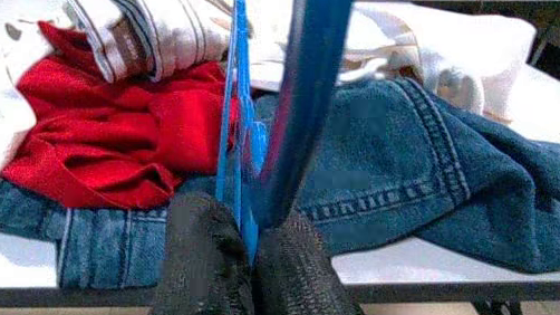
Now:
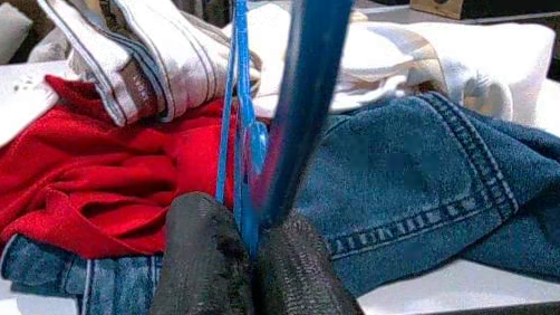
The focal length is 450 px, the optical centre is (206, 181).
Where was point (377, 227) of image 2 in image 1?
[340, 201]
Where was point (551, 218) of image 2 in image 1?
[498, 208]
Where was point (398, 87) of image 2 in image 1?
[379, 70]
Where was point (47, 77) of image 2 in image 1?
[40, 23]
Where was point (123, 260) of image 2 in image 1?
[101, 212]
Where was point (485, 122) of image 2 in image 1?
[452, 113]
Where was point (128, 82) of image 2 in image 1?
[119, 40]
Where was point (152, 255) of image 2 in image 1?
[129, 209]
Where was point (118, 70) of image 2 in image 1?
[110, 28]
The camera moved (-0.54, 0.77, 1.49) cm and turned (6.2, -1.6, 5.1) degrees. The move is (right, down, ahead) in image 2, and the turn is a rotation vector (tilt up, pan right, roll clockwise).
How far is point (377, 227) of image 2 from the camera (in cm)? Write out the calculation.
Match in image 1: (340, 201)
Lens distortion: small
Corrected for the turn = (340, 201) rotated by (-6.2, 1.6, -5.1) degrees = (359, 238)
Shift in x = 359 − 377 = -18 px
Pixels from centre = 359 − 206 = 153 px
Depth = (focal length × move right − pixels from centre × move ahead) / shift = (450 × (-0.54) − 153 × 1.49) / (-18) = (-243 − 227.97) / (-18) = -470.97 / (-18) = 26.2 cm
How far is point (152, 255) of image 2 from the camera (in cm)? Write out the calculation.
Match in image 1: (129, 209)
Lens distortion: small
Corrected for the turn = (129, 209) rotated by (-6.2, 1.6, -5.1) degrees = (146, 264)
Shift in y = 264 − 255 = 9 px, too small to triangulate
Estimated depth ≈ 23.2 cm
